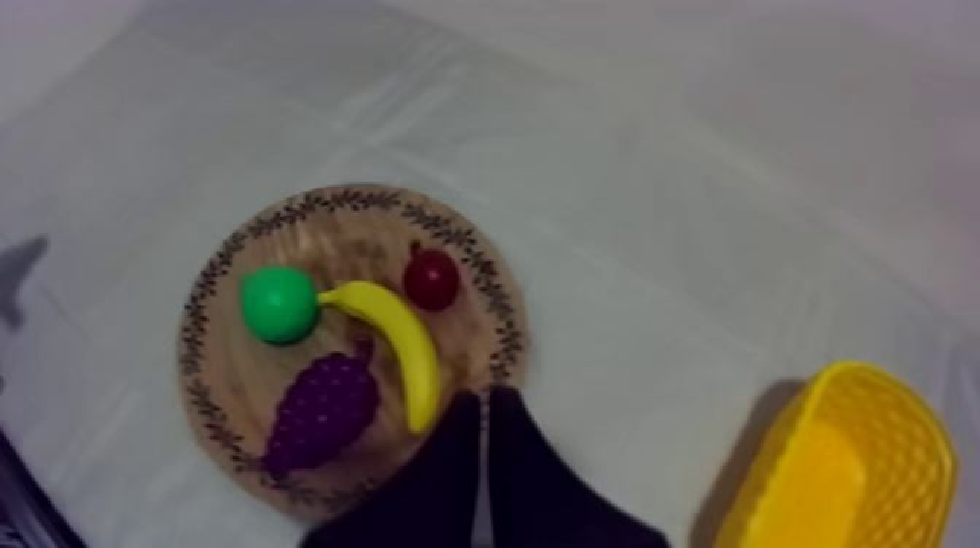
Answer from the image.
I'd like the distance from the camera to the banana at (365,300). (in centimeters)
44.5

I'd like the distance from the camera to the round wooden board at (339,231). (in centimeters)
50.4

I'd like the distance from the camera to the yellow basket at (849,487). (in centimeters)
42.4

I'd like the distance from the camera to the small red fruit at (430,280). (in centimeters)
45.1

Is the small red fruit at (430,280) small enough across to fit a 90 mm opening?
Yes

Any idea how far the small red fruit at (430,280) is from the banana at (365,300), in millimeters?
56

